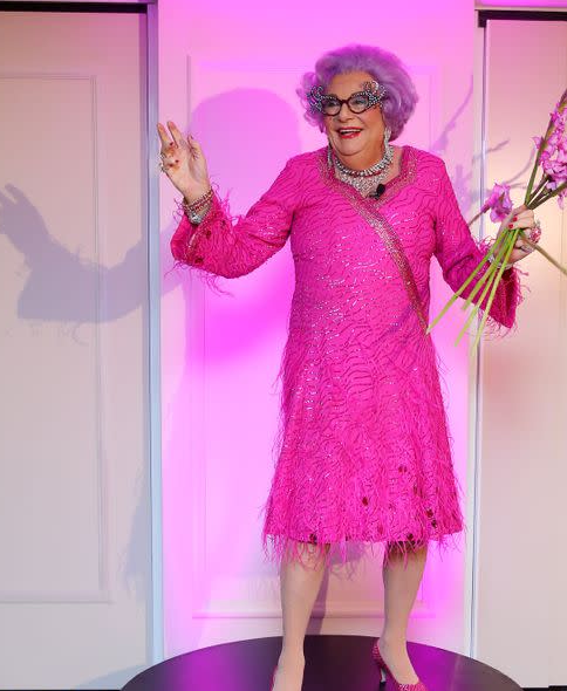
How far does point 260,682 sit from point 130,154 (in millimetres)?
1636

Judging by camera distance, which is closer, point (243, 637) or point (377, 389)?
point (377, 389)

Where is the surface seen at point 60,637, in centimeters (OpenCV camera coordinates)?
(-72, 95, 283)

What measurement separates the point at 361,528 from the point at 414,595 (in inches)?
12.5

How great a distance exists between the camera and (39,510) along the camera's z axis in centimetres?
284

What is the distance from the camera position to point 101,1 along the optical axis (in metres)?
2.78

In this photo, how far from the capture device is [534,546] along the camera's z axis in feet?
9.08

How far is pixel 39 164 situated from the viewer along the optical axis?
281 cm

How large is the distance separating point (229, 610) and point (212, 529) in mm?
259

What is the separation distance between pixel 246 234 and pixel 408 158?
41 cm

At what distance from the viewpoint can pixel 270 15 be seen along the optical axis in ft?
8.59

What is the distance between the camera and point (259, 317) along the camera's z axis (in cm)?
267

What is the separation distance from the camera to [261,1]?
2.62 meters

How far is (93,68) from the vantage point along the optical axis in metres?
2.80

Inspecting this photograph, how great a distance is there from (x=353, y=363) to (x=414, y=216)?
14.2 inches

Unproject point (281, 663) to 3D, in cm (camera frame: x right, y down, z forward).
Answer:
(0, 70, 190)

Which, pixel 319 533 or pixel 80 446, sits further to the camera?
pixel 80 446

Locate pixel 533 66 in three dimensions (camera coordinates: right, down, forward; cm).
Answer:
(78, -87, 273)

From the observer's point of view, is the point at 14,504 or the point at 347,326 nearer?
the point at 347,326

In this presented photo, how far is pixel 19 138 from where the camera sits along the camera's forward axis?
2807 mm

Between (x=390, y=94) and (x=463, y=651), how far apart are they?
1.77 m
